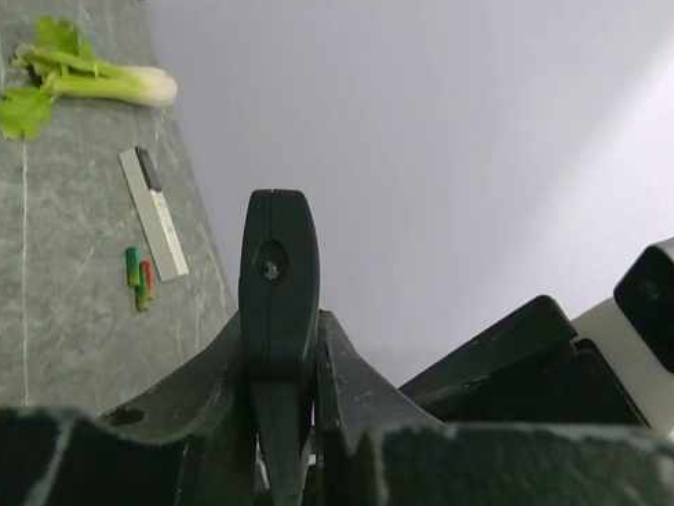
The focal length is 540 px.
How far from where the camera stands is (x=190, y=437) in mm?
61

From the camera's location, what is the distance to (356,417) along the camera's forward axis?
78 millimetres

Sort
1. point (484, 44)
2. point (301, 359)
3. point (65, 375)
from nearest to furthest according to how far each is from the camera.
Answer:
point (301, 359) → point (65, 375) → point (484, 44)

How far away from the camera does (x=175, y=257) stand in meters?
0.592

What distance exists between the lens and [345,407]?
0.269 feet

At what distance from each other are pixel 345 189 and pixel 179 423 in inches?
30.54

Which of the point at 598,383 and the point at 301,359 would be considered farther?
the point at 598,383

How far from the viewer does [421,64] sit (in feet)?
2.722

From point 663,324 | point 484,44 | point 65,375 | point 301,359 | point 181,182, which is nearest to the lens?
point 301,359

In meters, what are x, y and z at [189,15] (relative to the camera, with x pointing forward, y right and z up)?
(0.870, -0.242, 0.388)

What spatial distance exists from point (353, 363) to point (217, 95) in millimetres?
830

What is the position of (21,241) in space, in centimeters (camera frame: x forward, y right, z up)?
(38.4, -23.2, 0.8)

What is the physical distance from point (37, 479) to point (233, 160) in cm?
85.2

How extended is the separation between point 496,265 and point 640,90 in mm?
326

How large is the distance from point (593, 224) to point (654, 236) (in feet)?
0.282

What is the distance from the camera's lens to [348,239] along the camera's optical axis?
2.739 feet

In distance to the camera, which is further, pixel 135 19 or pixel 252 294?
pixel 135 19

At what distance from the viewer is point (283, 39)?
2.799 feet

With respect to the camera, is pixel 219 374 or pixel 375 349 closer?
pixel 219 374

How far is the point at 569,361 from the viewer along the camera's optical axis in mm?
225

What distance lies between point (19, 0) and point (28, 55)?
0.087 m

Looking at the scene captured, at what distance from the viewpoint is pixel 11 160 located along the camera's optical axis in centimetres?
40.4

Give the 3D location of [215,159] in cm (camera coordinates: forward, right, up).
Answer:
(85.8, -19.5, 15.0)
